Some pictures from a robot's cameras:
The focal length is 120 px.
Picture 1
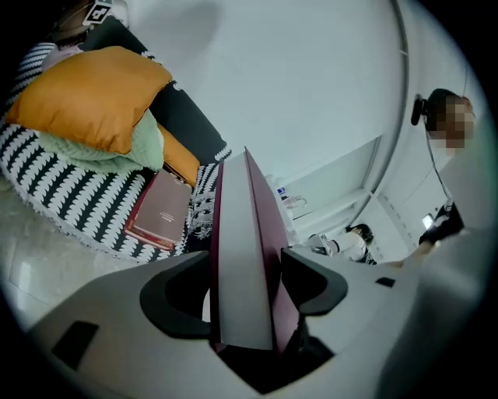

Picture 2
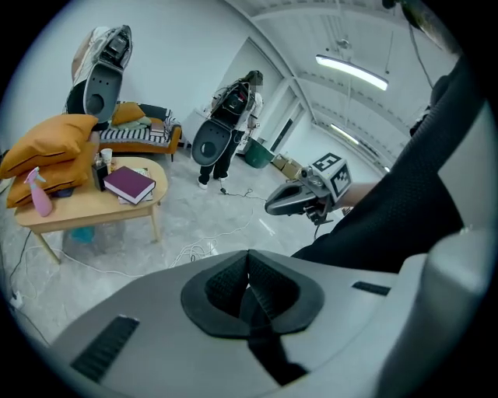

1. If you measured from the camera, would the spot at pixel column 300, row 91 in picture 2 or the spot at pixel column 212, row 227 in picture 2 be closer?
spot at pixel column 212, row 227 in picture 2
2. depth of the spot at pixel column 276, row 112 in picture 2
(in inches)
123
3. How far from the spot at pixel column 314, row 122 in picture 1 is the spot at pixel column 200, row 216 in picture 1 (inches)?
40
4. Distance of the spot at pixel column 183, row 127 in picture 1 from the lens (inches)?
21
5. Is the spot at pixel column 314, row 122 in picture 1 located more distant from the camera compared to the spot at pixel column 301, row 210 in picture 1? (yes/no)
no
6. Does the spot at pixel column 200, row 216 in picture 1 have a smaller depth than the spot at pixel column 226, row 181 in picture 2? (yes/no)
yes
